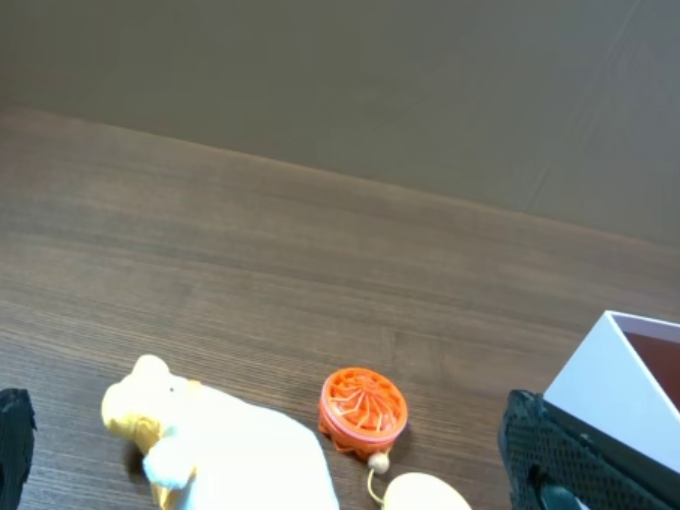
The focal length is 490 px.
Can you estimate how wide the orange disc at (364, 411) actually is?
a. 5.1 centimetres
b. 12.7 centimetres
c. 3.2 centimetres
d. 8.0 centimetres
a
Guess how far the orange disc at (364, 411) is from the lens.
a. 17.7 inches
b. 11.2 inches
b
